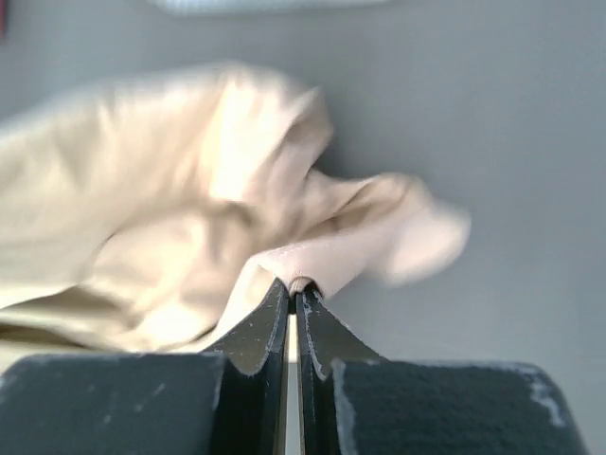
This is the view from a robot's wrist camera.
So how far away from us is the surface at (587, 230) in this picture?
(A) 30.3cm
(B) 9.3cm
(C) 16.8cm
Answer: (A) 30.3cm
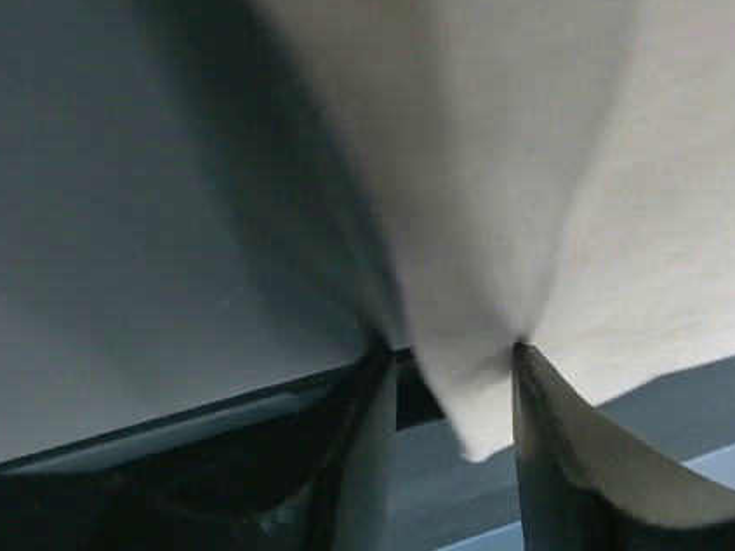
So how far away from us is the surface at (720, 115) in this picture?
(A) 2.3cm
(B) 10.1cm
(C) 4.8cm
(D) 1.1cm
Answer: (B) 10.1cm
